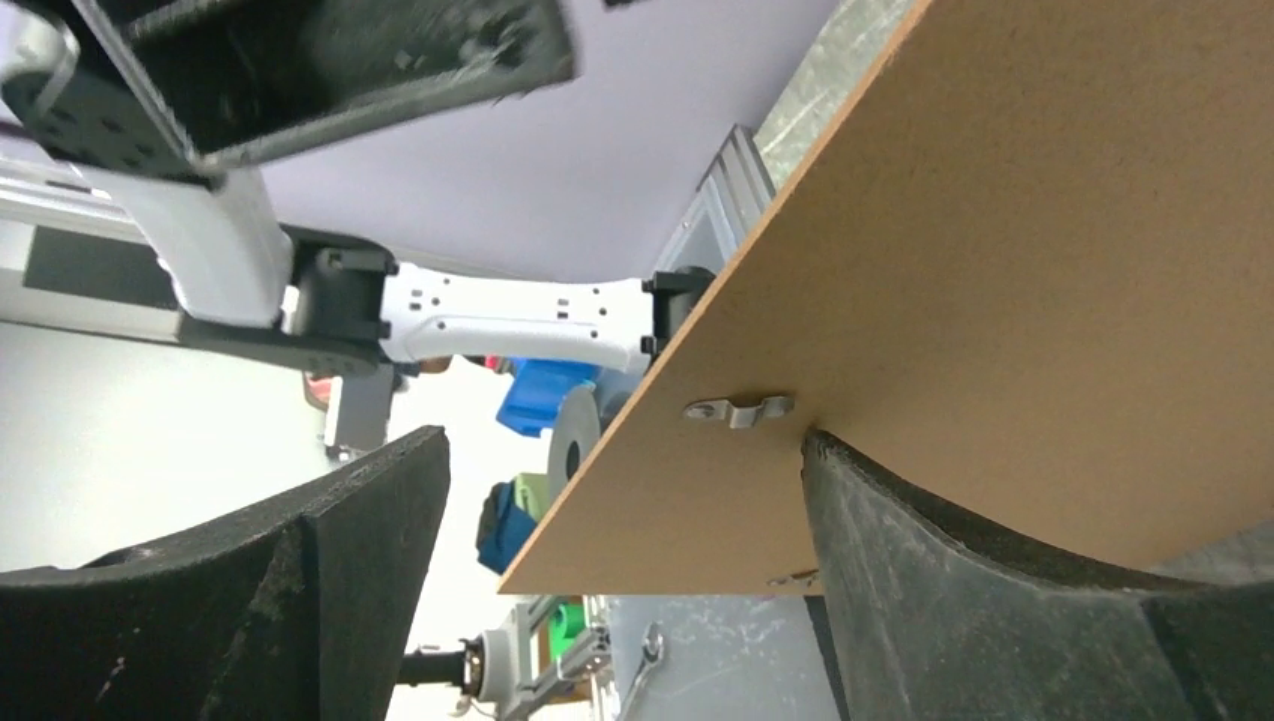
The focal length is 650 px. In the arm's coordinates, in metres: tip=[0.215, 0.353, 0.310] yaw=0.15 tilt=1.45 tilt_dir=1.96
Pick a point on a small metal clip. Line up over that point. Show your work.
Small metal clip: pixel (741, 416)
Spot straight below the gripper: (1099, 509)
Gap right in the picture: about 0.023 m, after correcting for the viewing angle (in raw pixels, the point is left of the landing spot)
Gap up in the picture: about 0.001 m
Picture right, in the arm's axes = (cos(yaw), sin(yaw)) = (cos(0.15), sin(0.15)) = (0.989, 0.149)
Picture up, in the arm's axes = (-sin(yaw), cos(yaw)) = (-0.149, 0.989)
Move = gap right * picture right + gap up * picture up = 0.023 * (0.989, 0.149) + 0.001 * (-0.149, 0.989) = (0.023, 0.004) m
Goal = tip + move = (0.215, 0.353) + (0.023, 0.004) = (0.238, 0.357) m
Distance to move = sqrt(0.023^2 + 0.004^2) = 0.023 m
Lined up to begin with (within 0.02 m)? 0.023 >= 0.02, so no
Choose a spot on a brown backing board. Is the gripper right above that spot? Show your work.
Brown backing board: pixel (993, 289)
Spot straight below the gripper: (1099, 509)
Gap right in the picture: about 0.071 m, after correcting for the viewing angle (in raw pixels, the point is left of the landing spot)
Gap up in the picture: about 0.013 m
Picture right, in the arm's axes = (cos(yaw), sin(yaw)) = (cos(0.15), sin(0.15)) = (0.989, 0.149)
Picture up, in the arm's axes = (-sin(yaw), cos(yaw)) = (-0.149, 0.989)
Move = gap right * picture right + gap up * picture up = 0.071 * (0.989, 0.149) + 0.013 * (-0.149, 0.989) = (0.068, 0.023) m
Goal = tip + move = (0.215, 0.353) + (0.068, 0.023) = (0.283, 0.376) m
Distance to move = sqrt(0.068^2 + 0.023^2) = 0.072 m
Lined up (within 0.02 m)? 0.072 >= 0.02, so no
